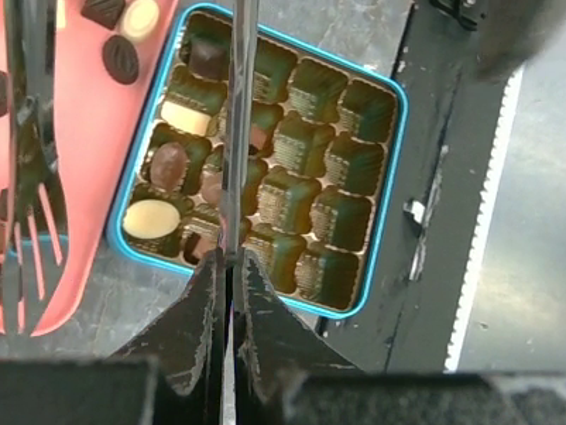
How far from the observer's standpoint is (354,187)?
1.440ft

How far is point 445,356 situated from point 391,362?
0.174 feet

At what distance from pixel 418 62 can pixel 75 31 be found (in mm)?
298

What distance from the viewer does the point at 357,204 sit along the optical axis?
429mm

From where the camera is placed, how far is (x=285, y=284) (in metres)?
0.417

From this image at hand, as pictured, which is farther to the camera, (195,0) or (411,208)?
(411,208)

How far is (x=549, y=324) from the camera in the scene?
1.746 feet

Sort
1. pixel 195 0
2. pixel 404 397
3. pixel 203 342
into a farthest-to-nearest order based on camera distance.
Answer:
pixel 195 0 > pixel 203 342 > pixel 404 397

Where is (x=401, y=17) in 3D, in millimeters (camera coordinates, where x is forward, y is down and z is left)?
(507, -178, -107)

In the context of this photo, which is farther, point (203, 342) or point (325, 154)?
point (325, 154)

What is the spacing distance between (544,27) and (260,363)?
59mm

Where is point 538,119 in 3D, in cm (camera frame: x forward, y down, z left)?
(55.5, -9.1, -24.7)

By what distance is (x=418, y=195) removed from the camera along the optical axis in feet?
1.611

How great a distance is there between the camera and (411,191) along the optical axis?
489 millimetres

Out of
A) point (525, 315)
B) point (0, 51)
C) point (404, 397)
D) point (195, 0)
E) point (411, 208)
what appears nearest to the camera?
point (404, 397)

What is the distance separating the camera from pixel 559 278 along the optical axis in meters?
0.542

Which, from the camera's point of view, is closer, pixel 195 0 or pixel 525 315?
pixel 195 0

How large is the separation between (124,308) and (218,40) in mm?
206

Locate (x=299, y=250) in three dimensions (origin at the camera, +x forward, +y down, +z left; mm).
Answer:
(425, 29, -12)

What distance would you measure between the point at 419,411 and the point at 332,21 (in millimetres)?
481

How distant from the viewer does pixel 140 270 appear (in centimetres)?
39.5

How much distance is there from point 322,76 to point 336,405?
1.353ft

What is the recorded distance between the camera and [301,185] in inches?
16.88
